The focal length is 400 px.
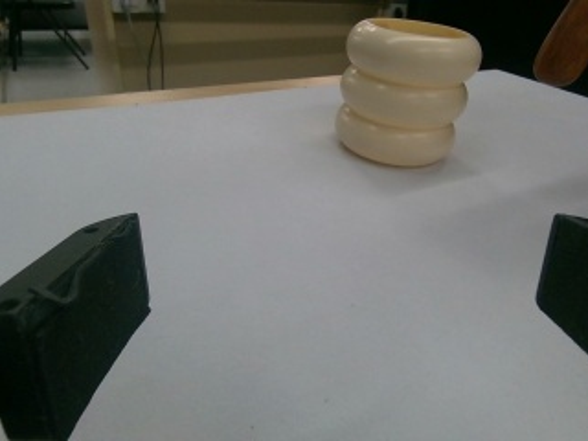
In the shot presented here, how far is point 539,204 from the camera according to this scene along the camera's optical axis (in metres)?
0.298

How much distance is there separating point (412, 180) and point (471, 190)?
46 millimetres

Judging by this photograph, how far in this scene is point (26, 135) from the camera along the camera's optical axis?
1.054 feet

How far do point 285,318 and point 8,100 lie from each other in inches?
106.58

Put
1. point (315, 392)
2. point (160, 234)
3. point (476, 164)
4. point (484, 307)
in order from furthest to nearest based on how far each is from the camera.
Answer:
1. point (476, 164)
2. point (160, 234)
3. point (484, 307)
4. point (315, 392)

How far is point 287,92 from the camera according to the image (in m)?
0.472

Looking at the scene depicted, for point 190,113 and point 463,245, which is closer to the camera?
point 463,245

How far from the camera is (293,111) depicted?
42.1cm

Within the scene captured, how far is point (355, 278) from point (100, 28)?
1640 millimetres

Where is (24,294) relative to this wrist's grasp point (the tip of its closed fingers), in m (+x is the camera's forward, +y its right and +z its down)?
(-0.052, -0.051, 0.009)

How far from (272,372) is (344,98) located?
23.5 cm

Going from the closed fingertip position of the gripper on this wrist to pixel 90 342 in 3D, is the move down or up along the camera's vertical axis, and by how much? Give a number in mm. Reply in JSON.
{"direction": "down", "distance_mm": 19}

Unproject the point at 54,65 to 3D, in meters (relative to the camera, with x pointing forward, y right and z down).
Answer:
(2.817, -1.690, -1.095)

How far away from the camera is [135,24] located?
137.5 centimetres

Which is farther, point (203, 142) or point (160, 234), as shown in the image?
point (203, 142)

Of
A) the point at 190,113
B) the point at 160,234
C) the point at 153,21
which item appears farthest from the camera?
the point at 153,21

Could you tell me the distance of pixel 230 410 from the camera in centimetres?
14.9

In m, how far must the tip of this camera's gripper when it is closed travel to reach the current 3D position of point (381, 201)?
0.181

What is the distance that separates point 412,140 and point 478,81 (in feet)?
1.173

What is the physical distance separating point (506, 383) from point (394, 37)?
230 mm

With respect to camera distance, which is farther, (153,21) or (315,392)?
(153,21)

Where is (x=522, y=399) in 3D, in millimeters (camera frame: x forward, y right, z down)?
(162, 95, 74)

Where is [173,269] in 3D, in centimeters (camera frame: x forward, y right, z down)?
(20.9, -6.3, 2.5)

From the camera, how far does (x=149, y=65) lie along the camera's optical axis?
1463 millimetres

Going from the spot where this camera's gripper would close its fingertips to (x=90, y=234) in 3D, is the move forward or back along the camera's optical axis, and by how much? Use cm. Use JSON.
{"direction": "back", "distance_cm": 3.3}

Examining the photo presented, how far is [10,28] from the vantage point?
2.780 metres

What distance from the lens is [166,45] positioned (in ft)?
4.744
